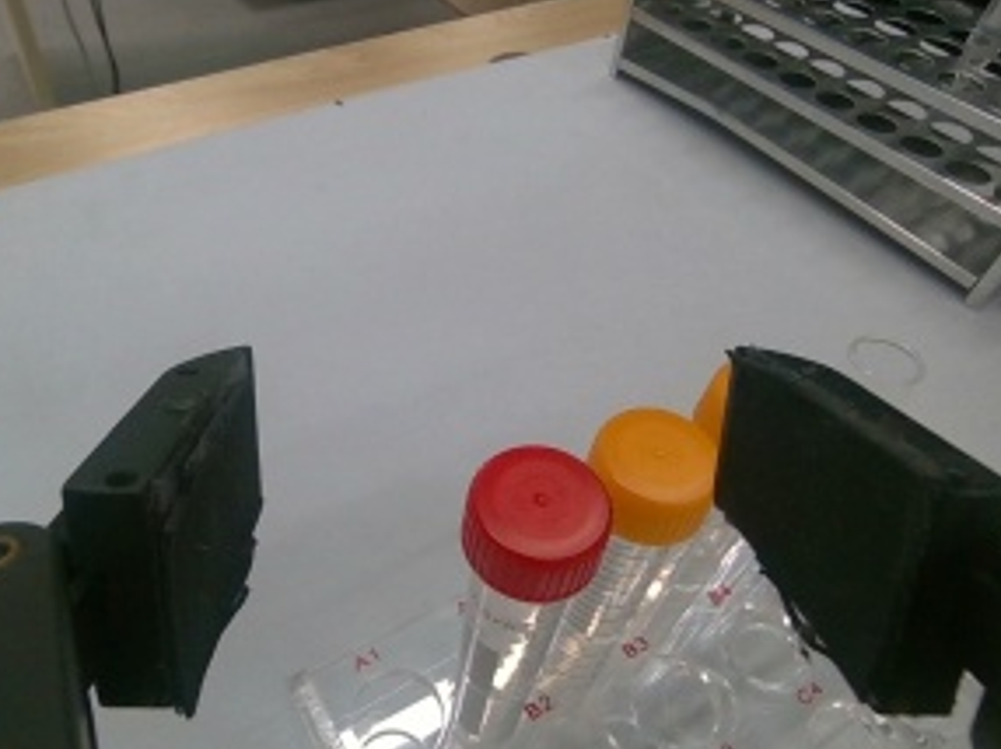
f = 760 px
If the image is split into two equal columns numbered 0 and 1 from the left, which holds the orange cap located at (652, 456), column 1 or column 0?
column 1

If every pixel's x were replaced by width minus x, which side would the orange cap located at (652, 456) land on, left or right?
left

